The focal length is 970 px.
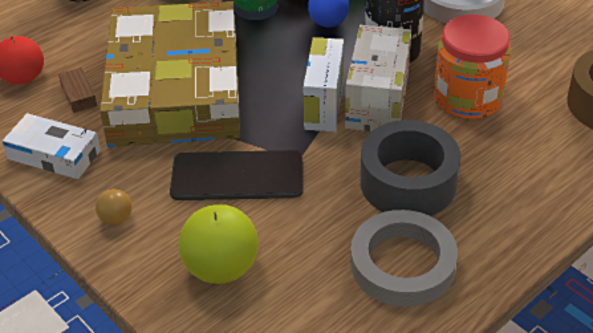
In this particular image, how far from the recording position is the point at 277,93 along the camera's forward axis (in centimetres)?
123.8

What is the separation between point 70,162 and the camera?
44.03 inches

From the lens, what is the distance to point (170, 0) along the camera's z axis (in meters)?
1.390

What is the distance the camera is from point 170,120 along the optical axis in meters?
1.150

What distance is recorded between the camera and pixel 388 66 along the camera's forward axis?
115.8 cm

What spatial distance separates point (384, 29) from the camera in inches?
47.68

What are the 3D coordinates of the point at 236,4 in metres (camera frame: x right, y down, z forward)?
(-0.084, -0.227, 1.350)

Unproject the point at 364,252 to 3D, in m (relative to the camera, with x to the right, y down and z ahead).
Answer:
(0.071, 0.090, 1.017)

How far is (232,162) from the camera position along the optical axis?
3.736 feet

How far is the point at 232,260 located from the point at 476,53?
1.265 feet

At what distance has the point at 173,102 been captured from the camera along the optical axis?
1140 millimetres

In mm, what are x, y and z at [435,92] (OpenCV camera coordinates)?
(175, -93, 1206)

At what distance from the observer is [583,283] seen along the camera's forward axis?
208.6cm
